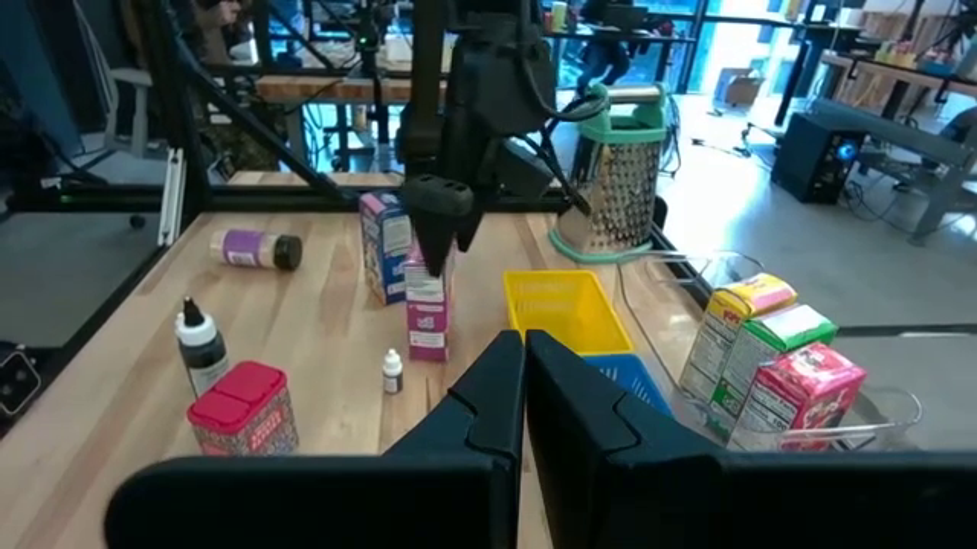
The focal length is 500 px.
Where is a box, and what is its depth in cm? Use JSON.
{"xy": [385, 221], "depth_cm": 56.0}
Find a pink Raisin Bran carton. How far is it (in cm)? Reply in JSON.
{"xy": [805, 388], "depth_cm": 34.5}
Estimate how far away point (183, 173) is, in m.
0.75
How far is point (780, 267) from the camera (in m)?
2.43
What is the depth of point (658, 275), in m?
0.72
